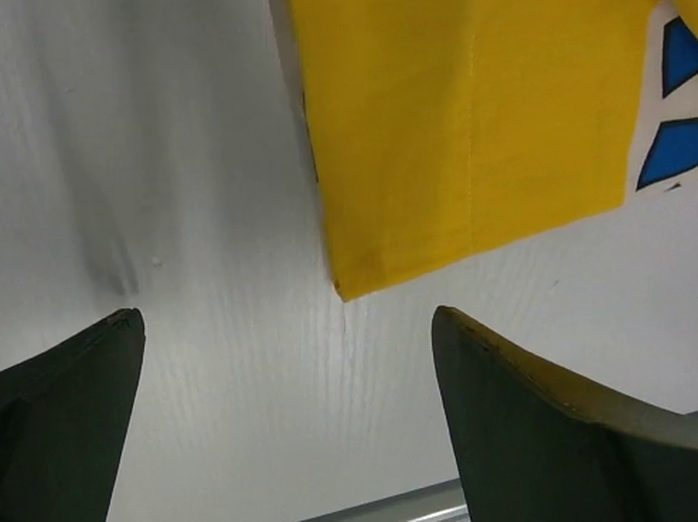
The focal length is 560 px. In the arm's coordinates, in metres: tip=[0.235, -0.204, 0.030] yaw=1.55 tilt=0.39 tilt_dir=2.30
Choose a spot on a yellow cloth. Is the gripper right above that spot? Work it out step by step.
Yellow cloth: pixel (470, 41)
Going straight down, the gripper lands at: (268, 283)
Offset right in the image ≈ 0.050 m
Offset up in the image ≈ 0.066 m
Image right, in the arm's axes = (cos(yaw), sin(yaw)) = (cos(1.55), sin(1.55)) = (0.021, 1.000)
Image up, in the arm's axes = (-sin(yaw), cos(yaw)) = (-1.000, 0.021)
Move = offset right * image right + offset up * image up = 0.050 * (0.021, 1.000) + 0.066 * (-1.000, 0.021) = (-0.065, 0.051) m
New position = tip + move = (0.235, -0.204) + (-0.065, 0.051) = (0.170, -0.153) m
Distance to move = sqrt((-0.065)^2 + 0.051^2) = 0.083 m
Lined up (within 0.02 m)? 0.083 >= 0.02, so no
